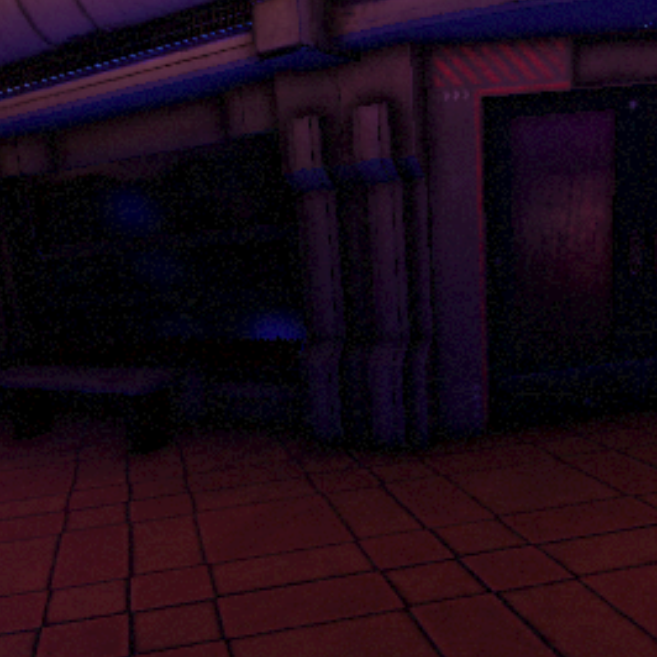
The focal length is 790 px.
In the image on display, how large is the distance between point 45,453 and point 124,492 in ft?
5.52

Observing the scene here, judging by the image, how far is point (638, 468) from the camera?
5.46 m

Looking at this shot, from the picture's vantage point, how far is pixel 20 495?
5834mm

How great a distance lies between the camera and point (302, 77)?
635cm

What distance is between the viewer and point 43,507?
5.51 meters

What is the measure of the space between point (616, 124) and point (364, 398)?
287cm

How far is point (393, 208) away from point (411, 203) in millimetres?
140

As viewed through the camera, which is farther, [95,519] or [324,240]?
[324,240]

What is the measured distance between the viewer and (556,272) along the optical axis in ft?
21.9

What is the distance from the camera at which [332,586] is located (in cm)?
396

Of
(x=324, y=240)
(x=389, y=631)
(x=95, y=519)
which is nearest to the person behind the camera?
(x=389, y=631)

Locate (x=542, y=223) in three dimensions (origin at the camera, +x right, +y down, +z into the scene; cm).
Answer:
(166, -76, 659)

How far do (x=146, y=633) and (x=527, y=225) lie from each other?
175 inches

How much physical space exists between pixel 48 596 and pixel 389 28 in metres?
4.14

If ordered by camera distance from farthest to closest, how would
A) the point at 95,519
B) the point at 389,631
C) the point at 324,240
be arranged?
the point at 324,240 → the point at 95,519 → the point at 389,631

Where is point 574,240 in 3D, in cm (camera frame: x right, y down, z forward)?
(194, -63, 667)

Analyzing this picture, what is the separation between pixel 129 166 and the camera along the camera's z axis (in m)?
7.90

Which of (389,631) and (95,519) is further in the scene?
(95,519)

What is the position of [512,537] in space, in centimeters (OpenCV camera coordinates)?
(103, 121, 444)

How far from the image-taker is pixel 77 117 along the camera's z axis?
7.59 meters

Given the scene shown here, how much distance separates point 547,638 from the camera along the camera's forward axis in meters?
3.34

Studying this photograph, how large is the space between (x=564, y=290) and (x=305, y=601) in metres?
3.88
